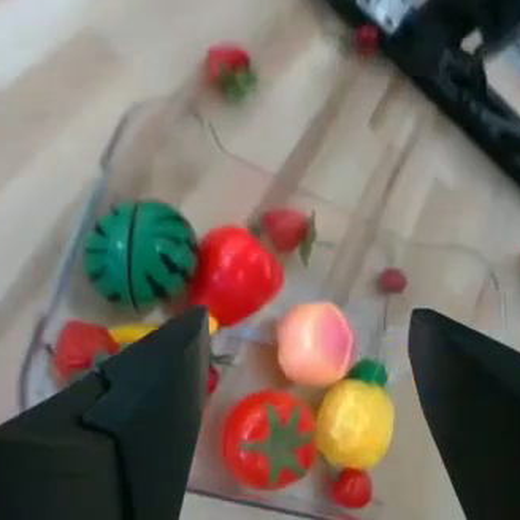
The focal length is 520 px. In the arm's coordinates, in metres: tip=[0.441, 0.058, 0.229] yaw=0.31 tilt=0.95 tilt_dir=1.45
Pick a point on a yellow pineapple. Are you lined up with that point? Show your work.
Yellow pineapple: pixel (355, 422)
Spot straight below the gripper: (83, 438)
Gap right in the picture: about 0.150 m
Gap up in the picture: about 0.012 m
Picture right, in the arm's axes = (cos(yaw), sin(yaw)) = (cos(0.31), sin(0.31)) = (0.952, 0.305)
Picture up, in the arm's axes = (-sin(yaw), cos(yaw)) = (-0.305, 0.952)
Move = gap right * picture right + gap up * picture up = 0.150 * (0.952, 0.305) + 0.012 * (-0.305, 0.952) = (0.139, 0.057) m
New position = tip + move = (0.441, 0.058) + (0.139, 0.057) = (0.580, 0.115) m
Distance to move = sqrt(0.139^2 + 0.057^2) = 0.150 m
Lined up (within 0.02 m)? 0.150 >= 0.02, so no
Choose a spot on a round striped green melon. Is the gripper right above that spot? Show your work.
Round striped green melon: pixel (141, 254)
Spot straight below the gripper: (83, 438)
Gap right in the picture: about 0.002 m
Gap up in the picture: about 0.081 m
Picture right, in the arm's axes = (cos(yaw), sin(yaw)) = (cos(0.31), sin(0.31)) = (0.952, 0.305)
Picture up, in the arm's axes = (-sin(yaw), cos(yaw)) = (-0.305, 0.952)
Move = gap right * picture right + gap up * picture up = 0.002 * (0.952, 0.305) + 0.081 * (-0.305, 0.952) = (-0.023, 0.078) m
New position = tip + move = (0.441, 0.058) + (-0.023, 0.078) = (0.418, 0.136) m
Distance to move = sqrt((-0.023)^2 + 0.078^2) = 0.081 m
Lined up (within 0.02 m)? 0.081 >= 0.02, so no
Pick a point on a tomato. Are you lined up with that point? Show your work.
Tomato: pixel (271, 436)
Spot straight below the gripper: (83, 438)
Gap right in the picture: about 0.087 m
Gap up in the picture: about 0.000 m
Picture right, in the arm's axes = (cos(yaw), sin(yaw)) = (cos(0.31), sin(0.31)) = (0.952, 0.305)
Picture up, in the arm's axes = (-sin(yaw), cos(yaw)) = (-0.305, 0.952)
Move = gap right * picture right + gap up * picture up = 0.087 * (0.952, 0.305) + 0.000 * (-0.305, 0.952) = (0.083, 0.027) m
New position = tip + move = (0.441, 0.058) + (0.083, 0.027) = (0.524, 0.085) m
Distance to move = sqrt(0.083^2 + 0.027^2) = 0.087 m
Lined up (within 0.02 m)? 0.087 >= 0.02, so no
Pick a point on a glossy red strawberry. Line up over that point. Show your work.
Glossy red strawberry: pixel (235, 273)
Spot straight below the gripper: (83, 438)
Gap right in the picture: about 0.058 m
Gap up in the picture: about 0.085 m
Picture right, in the arm's axes = (cos(yaw), sin(yaw)) = (cos(0.31), sin(0.31)) = (0.952, 0.305)
Picture up, in the arm's axes = (-sin(yaw), cos(yaw)) = (-0.305, 0.952)
Move = gap right * picture right + gap up * picture up = 0.058 * (0.952, 0.305) + 0.085 * (-0.305, 0.952) = (0.029, 0.099) m
New position = tip + move = (0.441, 0.058) + (0.029, 0.099) = (0.470, 0.157) m
Distance to move = sqrt(0.029^2 + 0.099^2) = 0.103 m
Lined up to begin with (within 0.02 m)? 0.103 >= 0.02, so no
